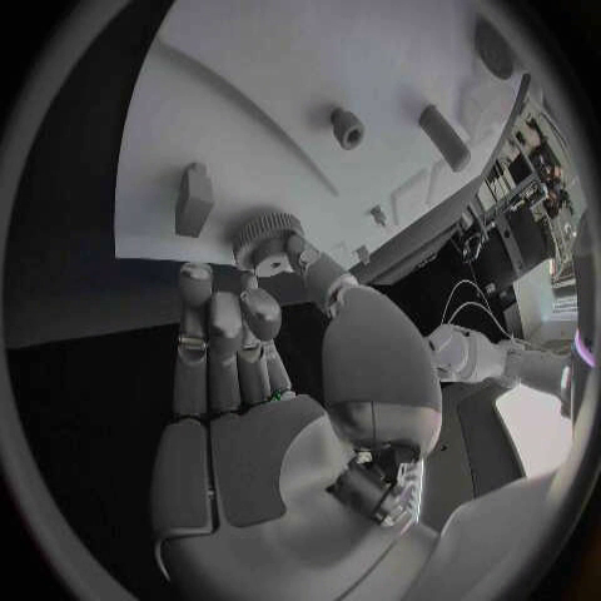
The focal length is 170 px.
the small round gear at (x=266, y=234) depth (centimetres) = 11.4
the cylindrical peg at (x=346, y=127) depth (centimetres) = 5.7
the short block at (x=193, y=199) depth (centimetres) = 5.9
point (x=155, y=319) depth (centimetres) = 18.6
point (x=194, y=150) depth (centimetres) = 6.2
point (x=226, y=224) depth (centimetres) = 11.6
